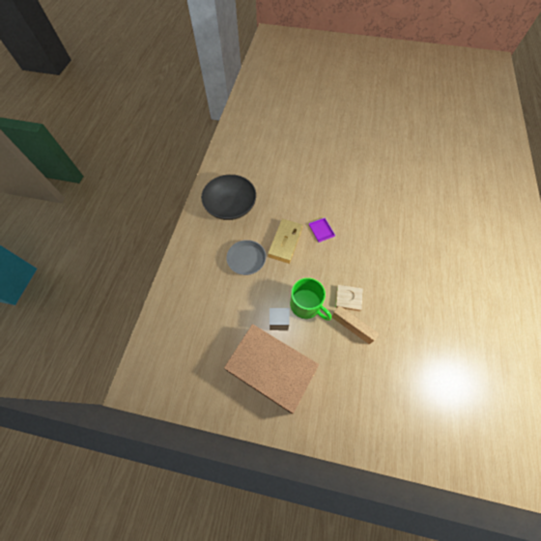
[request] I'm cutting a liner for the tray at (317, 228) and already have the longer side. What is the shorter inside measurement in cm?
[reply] 5.1
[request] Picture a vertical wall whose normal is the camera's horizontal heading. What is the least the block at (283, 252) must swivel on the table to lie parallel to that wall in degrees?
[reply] 71
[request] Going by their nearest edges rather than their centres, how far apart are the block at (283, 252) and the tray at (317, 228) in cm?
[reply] 2.2
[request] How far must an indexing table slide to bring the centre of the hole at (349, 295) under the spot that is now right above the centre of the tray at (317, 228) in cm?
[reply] 21.6
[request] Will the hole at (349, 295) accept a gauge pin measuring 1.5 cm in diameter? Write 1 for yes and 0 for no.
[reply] 1
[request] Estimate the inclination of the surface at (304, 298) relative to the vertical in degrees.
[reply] 90
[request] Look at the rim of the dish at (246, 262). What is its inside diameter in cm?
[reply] 10.4
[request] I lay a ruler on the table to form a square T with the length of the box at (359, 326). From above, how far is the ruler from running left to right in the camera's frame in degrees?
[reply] 51
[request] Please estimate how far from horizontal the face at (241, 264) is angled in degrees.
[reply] 0
